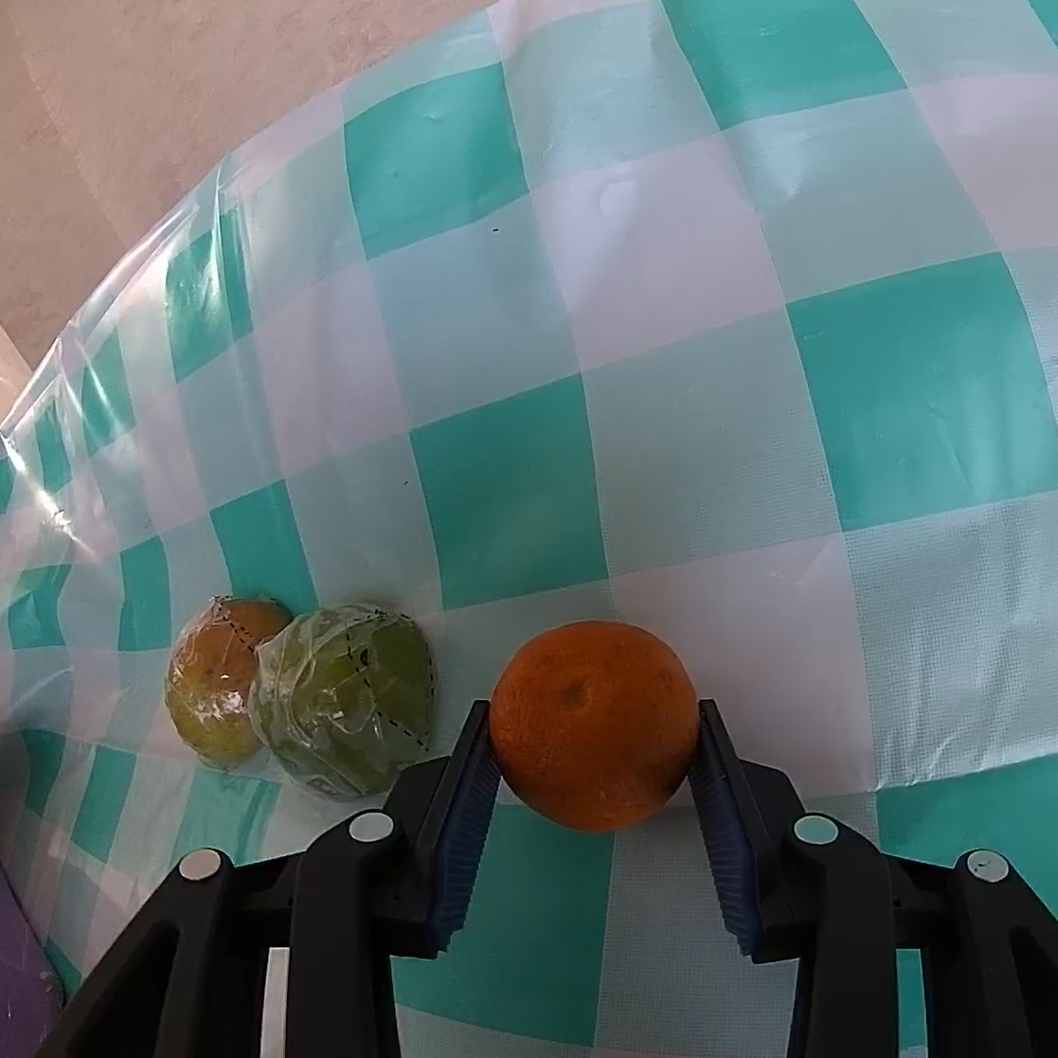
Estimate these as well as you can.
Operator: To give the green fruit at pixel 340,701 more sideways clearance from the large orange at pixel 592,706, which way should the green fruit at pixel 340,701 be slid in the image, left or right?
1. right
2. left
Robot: 2
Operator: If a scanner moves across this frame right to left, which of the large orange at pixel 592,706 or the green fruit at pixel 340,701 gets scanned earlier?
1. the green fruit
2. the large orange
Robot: 2
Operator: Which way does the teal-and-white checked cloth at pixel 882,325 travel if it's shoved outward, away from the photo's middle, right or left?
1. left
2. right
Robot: 2
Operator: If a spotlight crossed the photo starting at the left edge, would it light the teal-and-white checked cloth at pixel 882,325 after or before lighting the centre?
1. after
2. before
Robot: 1
